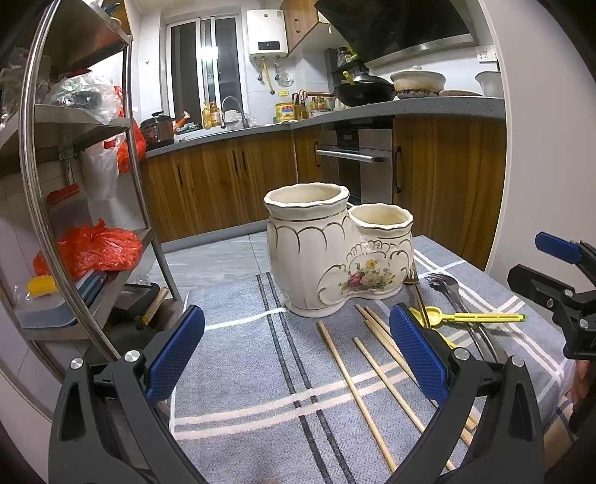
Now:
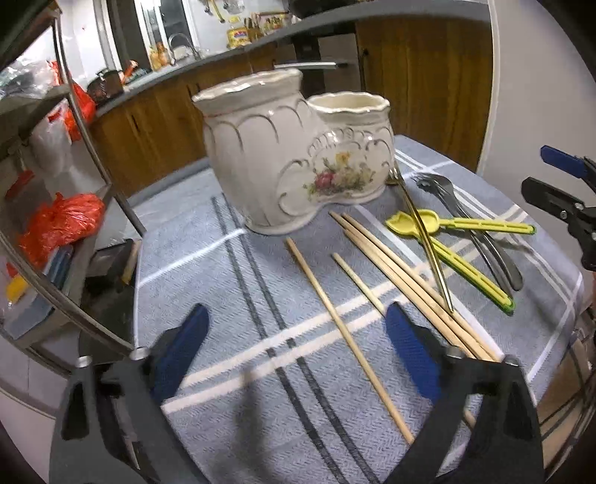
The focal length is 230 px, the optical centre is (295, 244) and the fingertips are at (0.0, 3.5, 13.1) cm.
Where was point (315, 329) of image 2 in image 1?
[334, 391]
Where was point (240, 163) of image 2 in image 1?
[295, 261]
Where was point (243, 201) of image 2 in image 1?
[287, 287]
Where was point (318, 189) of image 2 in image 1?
[349, 286]
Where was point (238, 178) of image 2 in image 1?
[291, 271]
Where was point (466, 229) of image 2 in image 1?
[464, 322]
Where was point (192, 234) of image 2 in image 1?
[238, 303]
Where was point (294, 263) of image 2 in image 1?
[322, 341]
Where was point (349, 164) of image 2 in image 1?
[375, 268]
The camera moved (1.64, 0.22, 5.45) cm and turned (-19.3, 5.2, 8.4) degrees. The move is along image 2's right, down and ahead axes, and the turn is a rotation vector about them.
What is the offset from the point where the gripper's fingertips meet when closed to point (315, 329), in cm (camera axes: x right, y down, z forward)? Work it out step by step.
Same point in image 1: (334, 391)
Lens distortion: too large to triangulate
Depth by eye ≈ 14.3 cm
Right of the camera ≈ 1.3 cm
Down from the camera ≈ 5.6 cm
From the fingertips = (right, down, depth) - fingertips = (1.3, 5.6, 14.3) - (0.0, 3.5, 13.1) = (1.3, 2.1, 1.2) cm
Is that point where the fingertips would close? no
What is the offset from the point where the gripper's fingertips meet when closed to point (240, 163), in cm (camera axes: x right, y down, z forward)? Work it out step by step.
Same point in image 1: (295, 261)
Lens distortion: too large to triangulate
Depth by eye ≈ 14.7 cm
Right of the camera ≈ -3.7 cm
Down from the camera ≈ -5.5 cm
From the fingertips = (right, down, depth) - fingertips = (-3.7, -5.5, 14.7) - (0.0, 3.5, 13.1) = (-3.7, -9.0, 1.6) cm
Is that point where the fingertips would close? no
